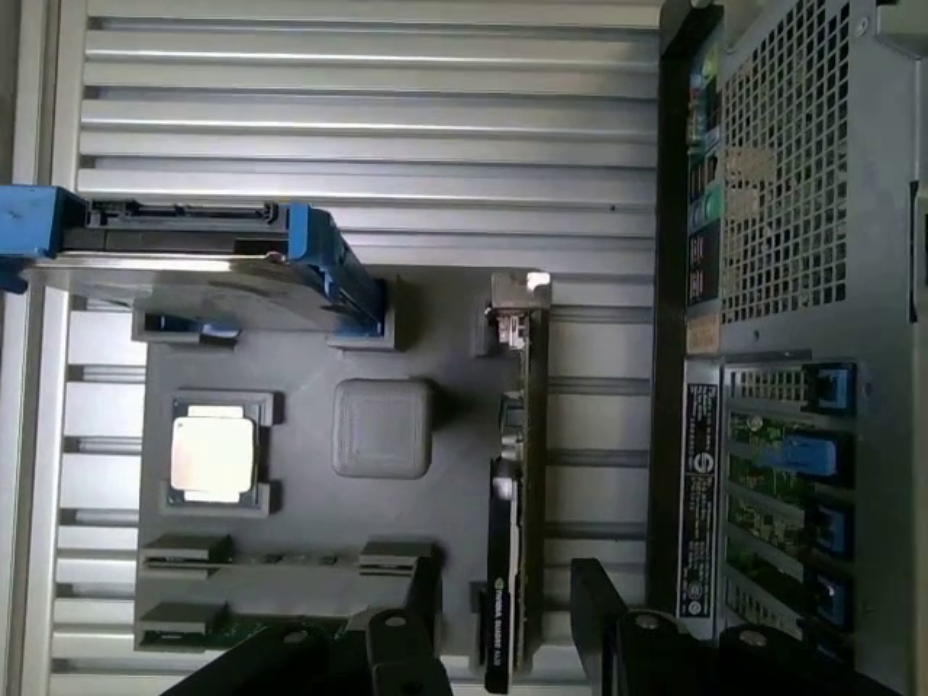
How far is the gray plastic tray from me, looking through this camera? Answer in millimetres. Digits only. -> 305
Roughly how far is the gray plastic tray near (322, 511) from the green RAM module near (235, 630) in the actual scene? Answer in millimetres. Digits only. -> 73
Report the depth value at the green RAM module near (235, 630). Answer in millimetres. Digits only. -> 291
